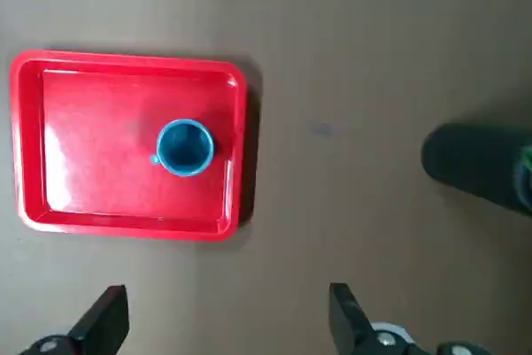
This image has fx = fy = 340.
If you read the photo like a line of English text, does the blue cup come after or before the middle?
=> before
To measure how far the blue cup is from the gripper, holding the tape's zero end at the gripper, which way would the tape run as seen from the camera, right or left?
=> left
